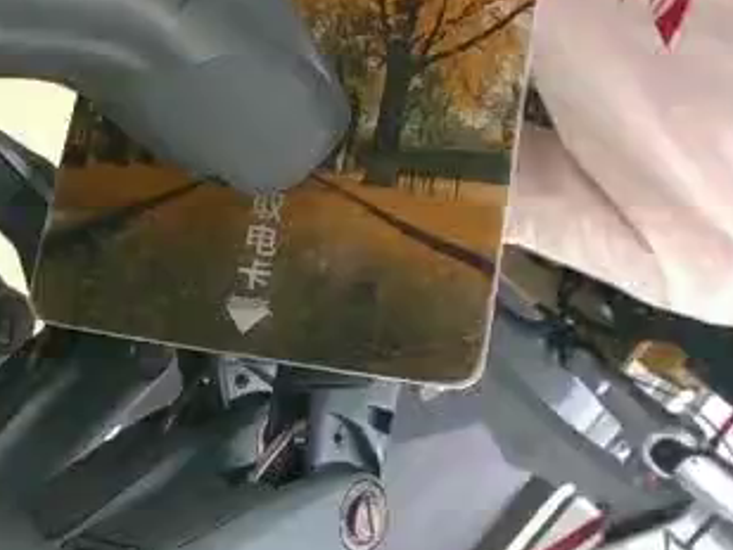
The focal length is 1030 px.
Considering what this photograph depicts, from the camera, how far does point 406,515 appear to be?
16.672ft

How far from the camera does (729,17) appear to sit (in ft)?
2.659

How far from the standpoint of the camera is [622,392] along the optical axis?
205.5cm

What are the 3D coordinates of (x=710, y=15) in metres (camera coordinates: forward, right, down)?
(0.817, 0.267, -0.203)

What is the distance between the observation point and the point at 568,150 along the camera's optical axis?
901 millimetres

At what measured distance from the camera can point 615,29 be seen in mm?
852

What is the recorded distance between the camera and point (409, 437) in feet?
14.106

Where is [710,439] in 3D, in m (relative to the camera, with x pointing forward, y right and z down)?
(2.041, 0.672, 0.325)

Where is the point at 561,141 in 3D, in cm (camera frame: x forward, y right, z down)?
(90.4, 16.8, -11.6)

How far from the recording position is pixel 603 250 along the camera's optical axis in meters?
0.887

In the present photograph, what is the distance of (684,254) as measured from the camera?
0.846m

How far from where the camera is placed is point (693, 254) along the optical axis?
0.841 metres
